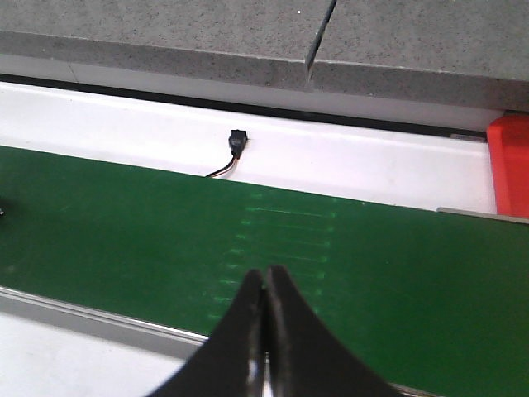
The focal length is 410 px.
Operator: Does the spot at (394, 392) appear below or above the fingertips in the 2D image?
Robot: below
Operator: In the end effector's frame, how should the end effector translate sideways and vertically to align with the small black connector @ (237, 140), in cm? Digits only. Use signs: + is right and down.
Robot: -4, 5
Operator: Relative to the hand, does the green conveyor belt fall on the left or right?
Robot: right
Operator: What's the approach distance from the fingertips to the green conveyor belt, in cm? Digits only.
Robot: 16
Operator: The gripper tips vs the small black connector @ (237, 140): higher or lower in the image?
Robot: lower
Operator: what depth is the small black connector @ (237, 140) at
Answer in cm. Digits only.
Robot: 50
